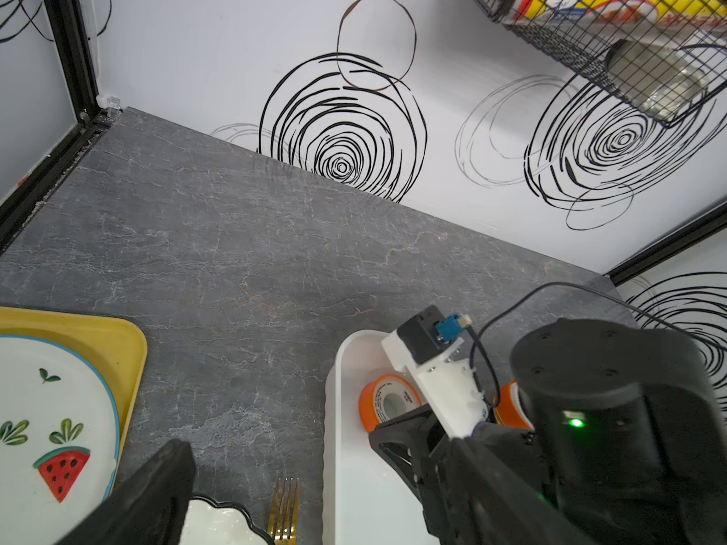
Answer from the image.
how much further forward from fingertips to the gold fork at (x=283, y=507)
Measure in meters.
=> 0.10 m.
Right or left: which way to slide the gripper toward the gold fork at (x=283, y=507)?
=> Left.
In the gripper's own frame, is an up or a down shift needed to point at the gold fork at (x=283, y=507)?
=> Down.
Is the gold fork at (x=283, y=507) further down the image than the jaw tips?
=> Yes.
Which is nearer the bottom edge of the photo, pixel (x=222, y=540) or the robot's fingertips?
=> Pixel (x=222, y=540).
